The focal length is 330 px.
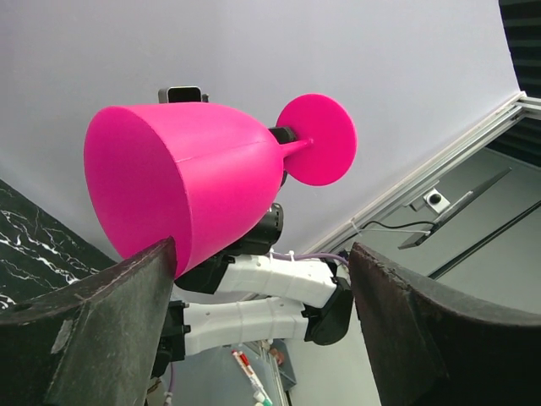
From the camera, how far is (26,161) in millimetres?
622

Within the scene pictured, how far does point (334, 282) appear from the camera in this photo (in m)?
0.507

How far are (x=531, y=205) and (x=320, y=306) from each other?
3248mm

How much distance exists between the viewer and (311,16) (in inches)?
23.42

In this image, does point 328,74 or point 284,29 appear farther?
point 328,74

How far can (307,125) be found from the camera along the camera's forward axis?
0.275 metres

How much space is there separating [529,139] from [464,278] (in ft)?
4.597

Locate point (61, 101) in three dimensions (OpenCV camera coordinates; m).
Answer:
(-0.368, -0.188, 0.593)

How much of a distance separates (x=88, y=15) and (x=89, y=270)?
0.451 meters

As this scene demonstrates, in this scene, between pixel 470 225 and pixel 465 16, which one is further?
pixel 470 225

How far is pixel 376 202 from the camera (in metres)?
0.800

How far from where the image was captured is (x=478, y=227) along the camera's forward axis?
300.8cm

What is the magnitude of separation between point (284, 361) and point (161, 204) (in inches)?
114.21

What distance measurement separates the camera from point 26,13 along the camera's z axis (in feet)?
1.753

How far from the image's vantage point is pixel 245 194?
0.151 m

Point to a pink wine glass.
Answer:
(185,186)

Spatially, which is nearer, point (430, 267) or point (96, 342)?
point (96, 342)

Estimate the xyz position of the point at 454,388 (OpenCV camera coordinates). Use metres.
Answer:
(0.037, 0.036, 0.064)
